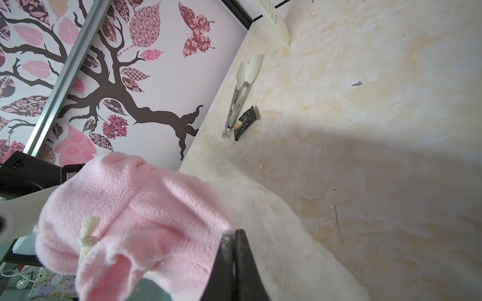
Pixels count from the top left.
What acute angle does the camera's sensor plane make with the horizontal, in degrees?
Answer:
54 deg
